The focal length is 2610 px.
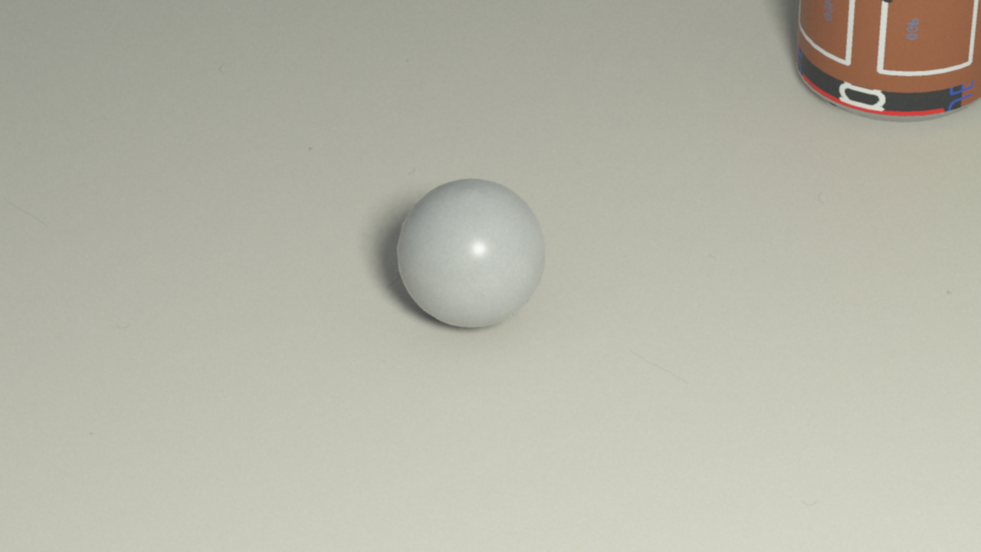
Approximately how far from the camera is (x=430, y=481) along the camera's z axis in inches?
27.65

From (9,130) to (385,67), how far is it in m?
0.126

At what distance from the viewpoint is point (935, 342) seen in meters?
0.746

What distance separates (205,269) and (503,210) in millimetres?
103

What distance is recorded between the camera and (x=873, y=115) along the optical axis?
834mm

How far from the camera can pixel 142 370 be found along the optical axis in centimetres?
74.4

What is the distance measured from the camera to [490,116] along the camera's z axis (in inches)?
33.30

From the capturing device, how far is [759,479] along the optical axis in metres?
0.700

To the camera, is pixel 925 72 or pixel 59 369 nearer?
pixel 59 369

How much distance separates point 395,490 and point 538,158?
16.3cm

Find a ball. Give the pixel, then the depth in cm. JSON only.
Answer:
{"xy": [471, 252], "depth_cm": 72.8}

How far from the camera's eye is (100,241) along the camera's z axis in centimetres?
79.5

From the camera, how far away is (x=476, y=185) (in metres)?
0.740

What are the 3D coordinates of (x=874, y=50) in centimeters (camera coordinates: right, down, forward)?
(12.1, -7.1, 81.9)

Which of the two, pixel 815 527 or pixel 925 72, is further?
pixel 925 72

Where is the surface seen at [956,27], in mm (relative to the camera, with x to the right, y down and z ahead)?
(146, -78, 815)

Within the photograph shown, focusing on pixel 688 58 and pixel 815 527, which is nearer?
pixel 815 527

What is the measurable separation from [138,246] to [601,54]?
0.178 metres
